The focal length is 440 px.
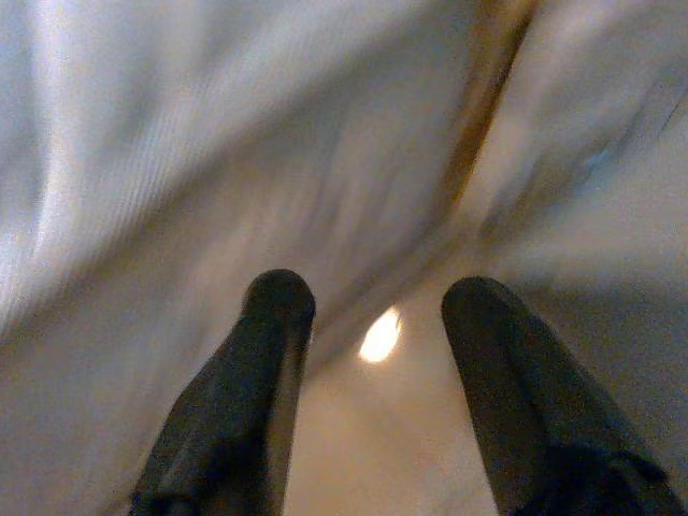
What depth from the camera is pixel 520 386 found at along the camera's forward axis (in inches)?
2.66

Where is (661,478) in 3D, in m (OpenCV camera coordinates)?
(0.043, 0.030, 0.059)

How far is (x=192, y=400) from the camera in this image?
6.4 cm

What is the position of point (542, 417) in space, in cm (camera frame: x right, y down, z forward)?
(2.8, 2.2, 6.1)

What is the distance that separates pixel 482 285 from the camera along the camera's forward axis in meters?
0.095

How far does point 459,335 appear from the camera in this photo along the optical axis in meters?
0.094

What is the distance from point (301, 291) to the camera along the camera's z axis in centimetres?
9.4

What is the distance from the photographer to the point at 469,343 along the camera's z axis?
8.8 centimetres

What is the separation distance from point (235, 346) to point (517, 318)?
0.050 metres

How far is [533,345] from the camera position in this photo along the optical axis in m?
0.072

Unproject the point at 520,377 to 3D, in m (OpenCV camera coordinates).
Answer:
(0.027, 0.018, 0.068)

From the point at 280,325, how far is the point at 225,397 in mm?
18

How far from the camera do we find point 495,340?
0.257 ft

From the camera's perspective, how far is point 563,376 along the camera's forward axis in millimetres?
65
